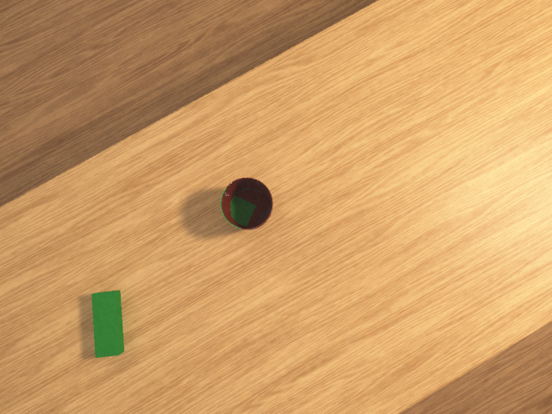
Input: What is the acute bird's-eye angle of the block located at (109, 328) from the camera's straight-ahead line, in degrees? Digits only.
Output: 4
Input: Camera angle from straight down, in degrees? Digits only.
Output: 6
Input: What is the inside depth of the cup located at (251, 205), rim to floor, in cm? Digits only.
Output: 5.4
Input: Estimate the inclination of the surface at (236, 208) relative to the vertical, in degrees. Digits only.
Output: 90
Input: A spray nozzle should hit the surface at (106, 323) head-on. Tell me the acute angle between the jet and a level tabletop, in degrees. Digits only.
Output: 90
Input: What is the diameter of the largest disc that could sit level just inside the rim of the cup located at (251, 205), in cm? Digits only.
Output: 6.4
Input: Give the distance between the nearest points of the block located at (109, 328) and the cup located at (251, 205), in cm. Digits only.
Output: 17.6
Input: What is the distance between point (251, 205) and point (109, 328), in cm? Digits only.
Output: 24.3
